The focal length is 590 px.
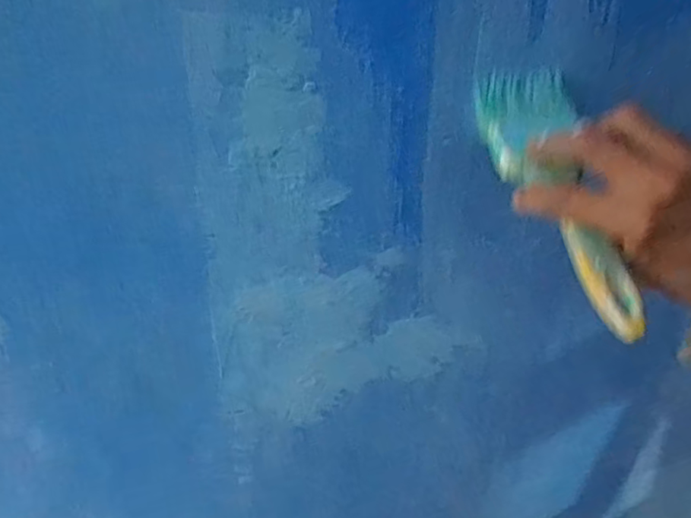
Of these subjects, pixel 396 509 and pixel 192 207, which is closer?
pixel 192 207

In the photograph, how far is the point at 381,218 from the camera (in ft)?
1.479

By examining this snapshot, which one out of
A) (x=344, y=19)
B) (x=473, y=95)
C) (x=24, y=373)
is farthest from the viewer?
(x=24, y=373)

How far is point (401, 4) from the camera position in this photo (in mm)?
376

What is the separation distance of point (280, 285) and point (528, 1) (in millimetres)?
266

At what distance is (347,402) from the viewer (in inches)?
21.18

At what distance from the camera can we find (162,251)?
1.419ft

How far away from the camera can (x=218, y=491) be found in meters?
0.570

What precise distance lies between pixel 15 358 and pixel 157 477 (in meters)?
0.175

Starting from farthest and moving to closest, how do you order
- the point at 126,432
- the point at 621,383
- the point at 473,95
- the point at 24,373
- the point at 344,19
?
the point at 621,383 → the point at 126,432 → the point at 24,373 → the point at 473,95 → the point at 344,19

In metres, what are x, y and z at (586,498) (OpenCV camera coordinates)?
(0.282, 0.281, 0.694)

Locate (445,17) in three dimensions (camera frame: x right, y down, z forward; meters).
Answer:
(0.065, -0.157, 0.384)

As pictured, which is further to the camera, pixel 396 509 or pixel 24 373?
pixel 396 509

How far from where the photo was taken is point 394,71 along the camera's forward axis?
0.396 metres

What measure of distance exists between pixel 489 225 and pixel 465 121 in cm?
8.9

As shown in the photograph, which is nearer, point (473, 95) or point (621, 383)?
point (473, 95)

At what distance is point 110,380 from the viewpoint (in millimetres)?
473

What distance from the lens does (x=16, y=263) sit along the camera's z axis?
0.413 meters

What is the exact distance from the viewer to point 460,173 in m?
0.440

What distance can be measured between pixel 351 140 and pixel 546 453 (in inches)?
16.93

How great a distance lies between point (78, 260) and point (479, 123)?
0.988ft

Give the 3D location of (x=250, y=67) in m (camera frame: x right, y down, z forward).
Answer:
(-0.060, -0.122, 0.377)

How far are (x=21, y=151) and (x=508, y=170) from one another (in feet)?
1.031
